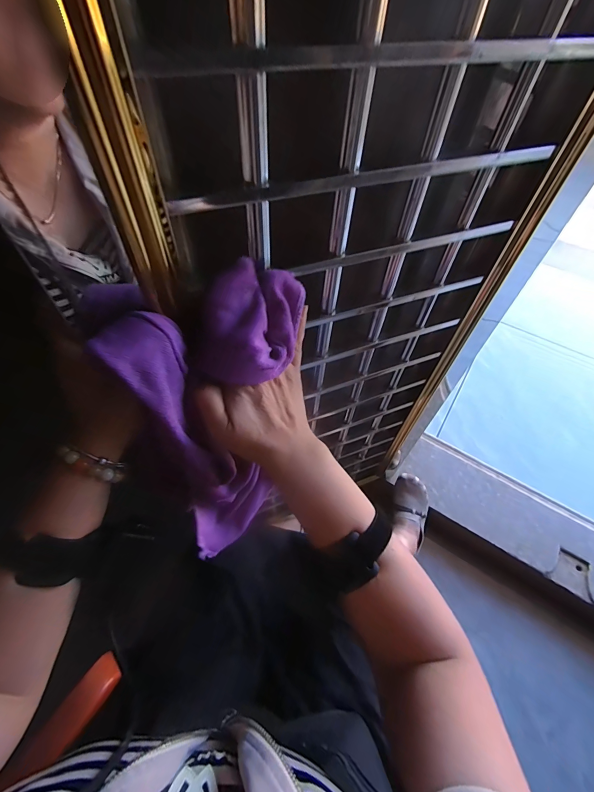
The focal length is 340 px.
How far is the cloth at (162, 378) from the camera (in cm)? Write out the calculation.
Endpoints: (216, 279), (216, 556)
Actual size ≈ 25.0 cm
Size in the image = 556 − 279 = 277 px
Depth = focal length × actual size / size in the image = 340 × 25.0 / 277 = 30.7 cm
